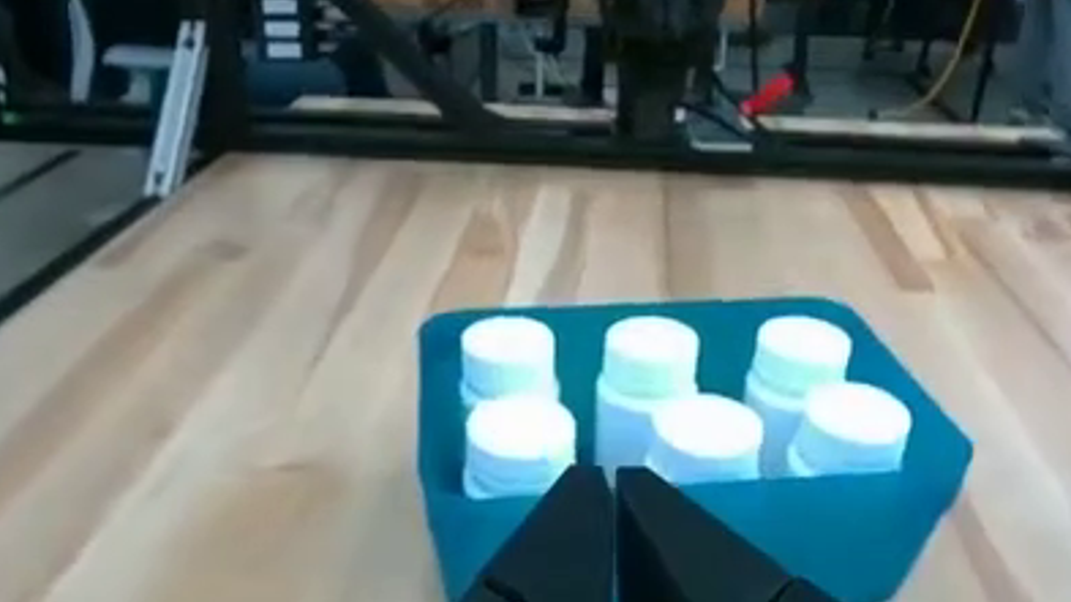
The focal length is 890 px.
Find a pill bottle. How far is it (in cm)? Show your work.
Pixel: (707, 431)
Edge pixels: (655, 439), (761, 439)
Size in pixels = 761 - 655 = 106 px
Physical size ≈ 3.5 cm
Distance = focal length * physical size / size in pixels = 890 * 3.5 / 106 = 29.4 cm
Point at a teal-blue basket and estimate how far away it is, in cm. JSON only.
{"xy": [840, 527], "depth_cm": 29.9}
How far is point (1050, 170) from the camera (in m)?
0.71
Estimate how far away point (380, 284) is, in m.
0.55
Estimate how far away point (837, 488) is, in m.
0.29
